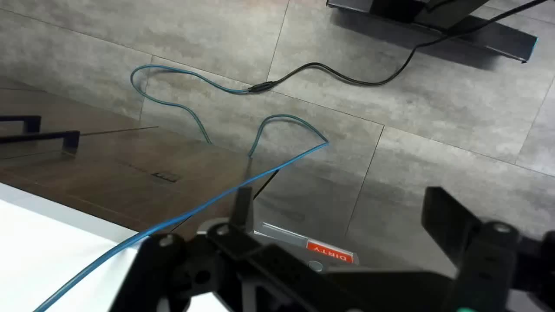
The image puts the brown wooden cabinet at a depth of 64 cm.
